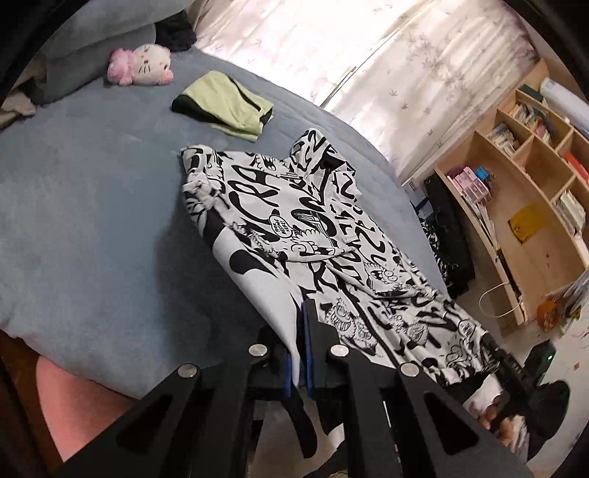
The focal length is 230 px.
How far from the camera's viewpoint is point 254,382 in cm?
6.5

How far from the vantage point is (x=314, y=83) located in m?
1.117

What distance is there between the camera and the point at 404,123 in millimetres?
1220

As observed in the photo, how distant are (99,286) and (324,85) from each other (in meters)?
1.478

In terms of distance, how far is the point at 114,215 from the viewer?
0.755 ft

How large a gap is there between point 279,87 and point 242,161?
93.7 cm

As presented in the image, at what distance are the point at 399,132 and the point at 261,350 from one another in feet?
5.371

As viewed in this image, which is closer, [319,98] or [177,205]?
[177,205]

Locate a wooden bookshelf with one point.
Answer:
[533,183]

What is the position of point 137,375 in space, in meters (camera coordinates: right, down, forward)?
(-0.154, 0.124, 0.158)

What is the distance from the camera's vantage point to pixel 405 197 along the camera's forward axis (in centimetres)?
110.5

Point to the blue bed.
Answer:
(92,205)

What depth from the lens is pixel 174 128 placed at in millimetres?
398

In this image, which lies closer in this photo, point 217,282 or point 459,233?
point 217,282

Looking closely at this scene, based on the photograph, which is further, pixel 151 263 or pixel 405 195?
pixel 405 195

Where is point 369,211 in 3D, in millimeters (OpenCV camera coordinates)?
(243, -124, 696)

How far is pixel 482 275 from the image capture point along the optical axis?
3.407 ft

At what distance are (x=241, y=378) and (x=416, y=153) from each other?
1682mm

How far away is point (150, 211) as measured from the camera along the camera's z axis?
27.1 centimetres

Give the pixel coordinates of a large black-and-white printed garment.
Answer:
[313,228]
